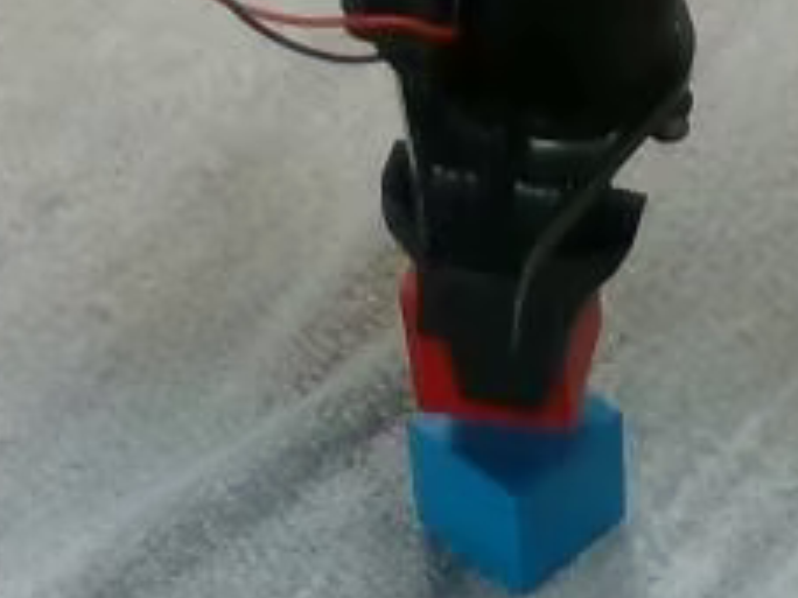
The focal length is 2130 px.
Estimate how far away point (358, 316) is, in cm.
60.9
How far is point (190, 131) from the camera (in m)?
0.665
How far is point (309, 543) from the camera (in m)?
0.553
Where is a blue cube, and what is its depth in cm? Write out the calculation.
Location: (516, 501)
Edges: (420, 511), (625, 487)
Size in pixels = √((625 − 420)² + (511 − 487)²) = 206 px
True size ≈ 5.3 cm
Distance from the camera = focal length × true size / size in pixels = 2130 × 5.3 / 206 = 54.8 cm
